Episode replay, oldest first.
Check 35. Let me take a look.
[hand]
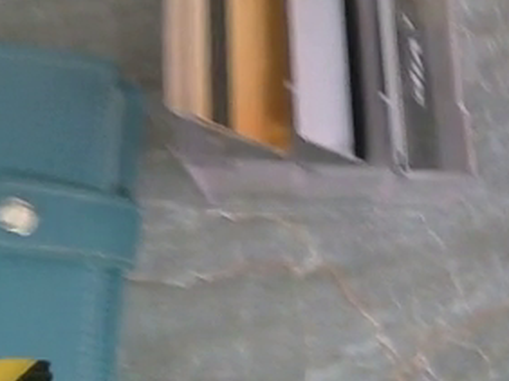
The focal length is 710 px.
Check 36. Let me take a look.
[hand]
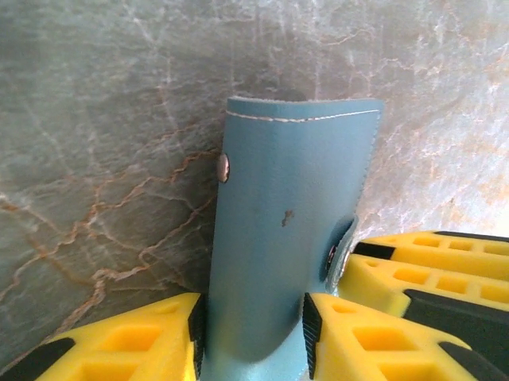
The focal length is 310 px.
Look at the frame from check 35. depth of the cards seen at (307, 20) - 20.6cm
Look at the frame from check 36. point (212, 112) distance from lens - 8.5cm
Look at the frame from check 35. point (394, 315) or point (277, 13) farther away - Point (394, 315)
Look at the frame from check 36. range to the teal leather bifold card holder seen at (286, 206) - 7.3cm
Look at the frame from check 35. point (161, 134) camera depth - 24.6cm
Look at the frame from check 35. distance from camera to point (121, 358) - 23.1cm
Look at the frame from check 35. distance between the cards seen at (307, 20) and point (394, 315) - 11.4cm
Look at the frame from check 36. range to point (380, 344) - 7.1cm
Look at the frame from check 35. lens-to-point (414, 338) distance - 25.9cm
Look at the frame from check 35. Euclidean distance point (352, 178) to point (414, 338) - 6.2cm
